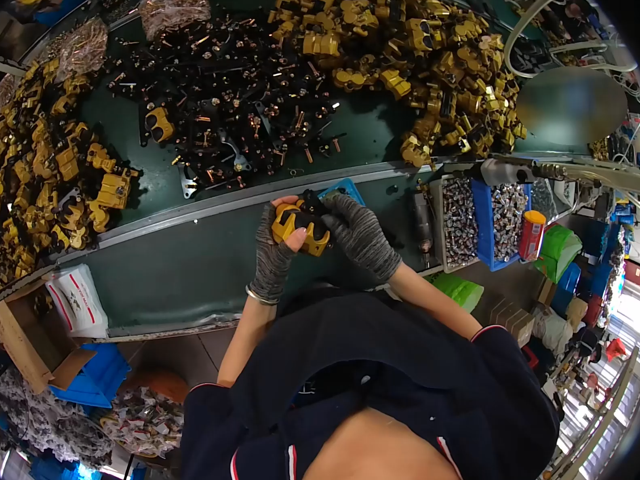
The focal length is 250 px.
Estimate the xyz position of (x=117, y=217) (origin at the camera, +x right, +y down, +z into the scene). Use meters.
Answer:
(-0.484, -0.057, 0.450)

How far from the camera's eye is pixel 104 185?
0.375 meters

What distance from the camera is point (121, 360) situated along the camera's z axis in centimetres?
74.6

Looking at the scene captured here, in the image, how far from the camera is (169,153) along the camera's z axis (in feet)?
1.500

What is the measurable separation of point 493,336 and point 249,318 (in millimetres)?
348

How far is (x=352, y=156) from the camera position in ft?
1.794

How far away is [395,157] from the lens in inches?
22.16

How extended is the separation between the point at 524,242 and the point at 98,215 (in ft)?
3.402

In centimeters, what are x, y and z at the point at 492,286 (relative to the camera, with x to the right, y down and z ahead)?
(143.2, 37.3, 165.1)

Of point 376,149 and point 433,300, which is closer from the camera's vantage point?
point 433,300

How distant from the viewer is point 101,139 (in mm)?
392

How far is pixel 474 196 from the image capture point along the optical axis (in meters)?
0.517

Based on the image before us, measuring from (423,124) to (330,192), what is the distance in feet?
0.952

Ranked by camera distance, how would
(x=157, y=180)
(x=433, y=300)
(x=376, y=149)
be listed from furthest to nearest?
(x=376, y=149)
(x=157, y=180)
(x=433, y=300)

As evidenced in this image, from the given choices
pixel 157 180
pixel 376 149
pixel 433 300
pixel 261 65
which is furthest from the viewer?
pixel 376 149

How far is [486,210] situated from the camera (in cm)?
48.0

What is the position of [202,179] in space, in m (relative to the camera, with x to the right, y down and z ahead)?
(-0.249, -0.130, 0.476)

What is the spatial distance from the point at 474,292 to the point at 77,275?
52.06 inches

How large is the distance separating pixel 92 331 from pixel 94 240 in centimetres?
29.1

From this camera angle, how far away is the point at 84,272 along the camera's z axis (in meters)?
0.441

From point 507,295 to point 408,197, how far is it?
1733 millimetres

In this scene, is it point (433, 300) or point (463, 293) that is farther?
point (463, 293)
